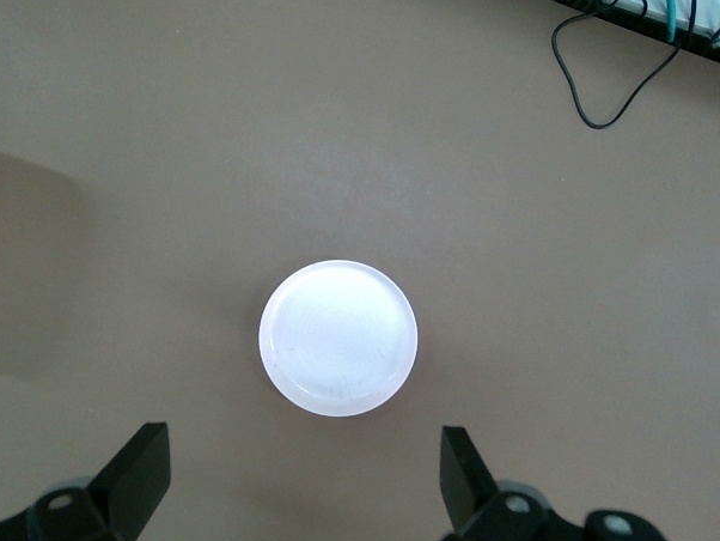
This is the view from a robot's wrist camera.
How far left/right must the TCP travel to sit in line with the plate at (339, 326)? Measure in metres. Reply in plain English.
To line the gripper up with the plate at (339, 326), it needs to move 0.013 m to the right.
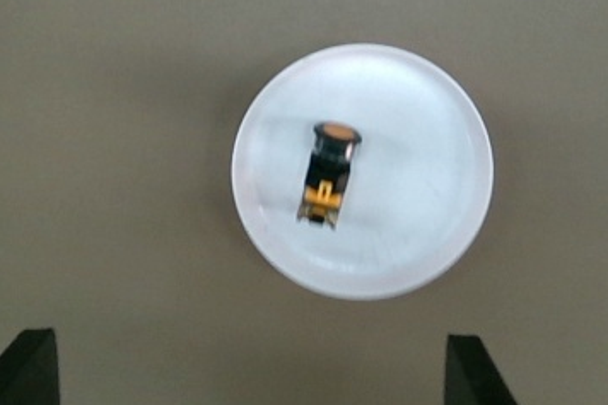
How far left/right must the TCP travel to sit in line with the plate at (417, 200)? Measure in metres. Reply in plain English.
To line the gripper up with the plate at (417, 200), it needs to move 0.099 m to the right.
